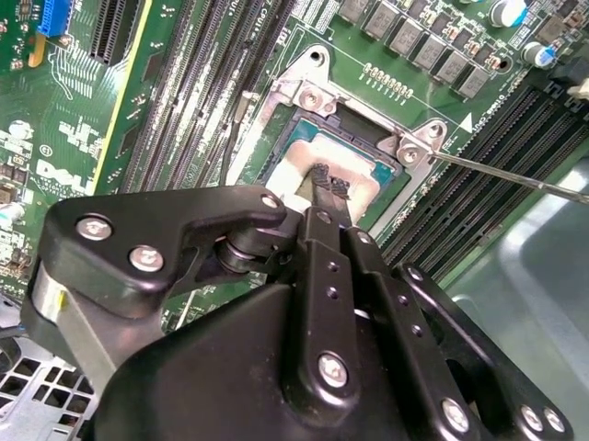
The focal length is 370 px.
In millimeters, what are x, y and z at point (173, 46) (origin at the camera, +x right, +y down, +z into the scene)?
(-43, -62, 130)

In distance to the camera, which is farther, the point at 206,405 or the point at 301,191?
the point at 301,191

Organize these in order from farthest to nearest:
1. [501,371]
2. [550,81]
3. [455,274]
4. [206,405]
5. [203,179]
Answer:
1. [455,274]
2. [203,179]
3. [550,81]
4. [501,371]
5. [206,405]

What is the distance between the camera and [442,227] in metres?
0.171

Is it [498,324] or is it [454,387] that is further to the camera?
[498,324]

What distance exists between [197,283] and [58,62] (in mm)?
104

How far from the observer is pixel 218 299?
7.91 inches

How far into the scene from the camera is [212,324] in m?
0.068

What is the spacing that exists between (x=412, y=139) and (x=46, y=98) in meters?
0.145

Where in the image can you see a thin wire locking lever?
(514, 176)

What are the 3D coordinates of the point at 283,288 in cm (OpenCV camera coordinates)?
(-0.2, 1.6, 8.6)

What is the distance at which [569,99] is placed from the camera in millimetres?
127

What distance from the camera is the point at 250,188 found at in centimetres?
11.5

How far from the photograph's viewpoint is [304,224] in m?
0.114

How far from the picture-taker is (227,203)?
0.101 meters

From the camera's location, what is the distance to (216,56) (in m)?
0.132

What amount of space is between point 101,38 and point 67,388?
0.736 ft
